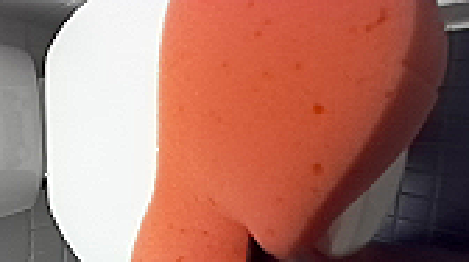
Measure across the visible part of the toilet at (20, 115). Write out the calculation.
Actual size ≈ 32.5 cm
Edge pixels: (20, 51), (20, 210)
Size in pixels = 210 - 51 = 159 px
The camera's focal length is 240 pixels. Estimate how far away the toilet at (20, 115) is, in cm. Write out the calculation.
Depth = focal length * actual size / size in pixels = 240 * 32.5 / 159 = 49.1 cm
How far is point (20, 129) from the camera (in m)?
0.460
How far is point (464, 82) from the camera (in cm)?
47.0
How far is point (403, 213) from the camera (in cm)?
52.0
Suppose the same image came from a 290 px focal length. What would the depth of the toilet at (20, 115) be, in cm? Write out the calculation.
Depth = focal length * actual size / size in pixels = 290 * 32.5 / 159 = 59.3 cm
